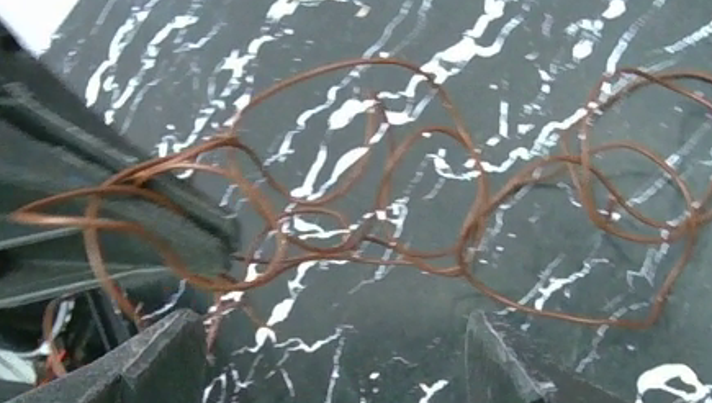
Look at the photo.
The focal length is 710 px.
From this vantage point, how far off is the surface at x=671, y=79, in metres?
0.286

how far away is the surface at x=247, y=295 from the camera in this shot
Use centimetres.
38.9

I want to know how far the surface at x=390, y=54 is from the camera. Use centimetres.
38.5

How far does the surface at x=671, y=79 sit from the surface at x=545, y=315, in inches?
4.2

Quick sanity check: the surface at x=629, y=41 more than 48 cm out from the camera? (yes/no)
No

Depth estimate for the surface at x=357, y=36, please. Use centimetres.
40.5

